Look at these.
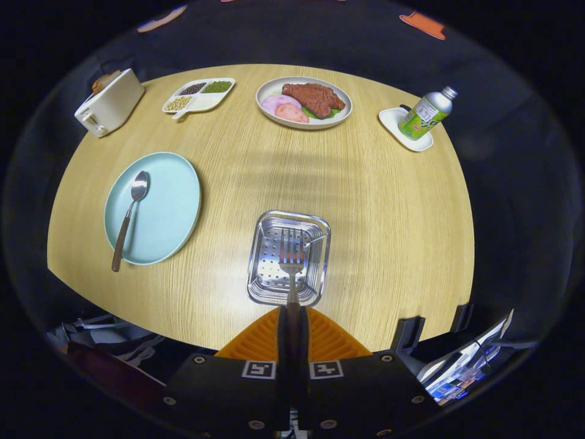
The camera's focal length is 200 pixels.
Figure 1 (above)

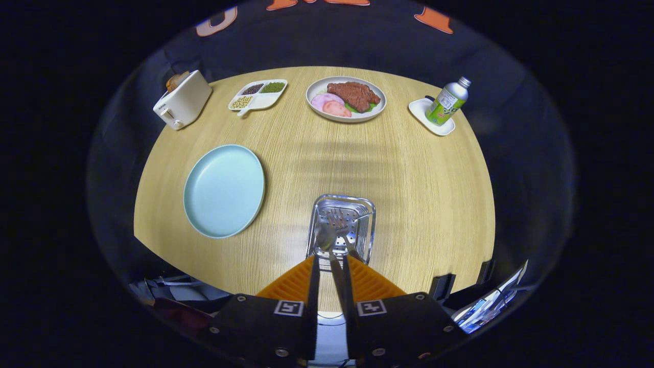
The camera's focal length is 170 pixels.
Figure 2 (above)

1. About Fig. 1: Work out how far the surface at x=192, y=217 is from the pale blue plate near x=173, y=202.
Close to 5.0 centimetres.
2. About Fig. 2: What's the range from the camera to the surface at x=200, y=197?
About 27.2 centimetres from the camera.
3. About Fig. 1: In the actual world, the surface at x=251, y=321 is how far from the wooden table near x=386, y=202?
That's roughly 30.0 centimetres.
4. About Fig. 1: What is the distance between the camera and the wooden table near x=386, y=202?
That's 31.0 centimetres.
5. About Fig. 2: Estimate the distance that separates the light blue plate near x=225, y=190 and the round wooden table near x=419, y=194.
Approximately 37.6 centimetres.
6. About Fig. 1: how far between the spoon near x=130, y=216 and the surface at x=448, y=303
About 61.9 centimetres apart.
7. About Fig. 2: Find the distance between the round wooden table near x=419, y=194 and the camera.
Roughly 28.9 centimetres from the viewpoint.
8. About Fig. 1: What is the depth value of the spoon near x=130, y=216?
Around 25.6 centimetres.
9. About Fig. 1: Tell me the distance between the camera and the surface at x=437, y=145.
It's roughly 36.2 centimetres from the lens.
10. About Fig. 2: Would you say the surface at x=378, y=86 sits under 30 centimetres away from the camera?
no
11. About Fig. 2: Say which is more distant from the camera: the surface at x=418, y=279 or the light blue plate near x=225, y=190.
The light blue plate near x=225, y=190 is the more distant one.
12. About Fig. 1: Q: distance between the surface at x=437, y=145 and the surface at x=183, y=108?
The distance is about 59.0 centimetres.
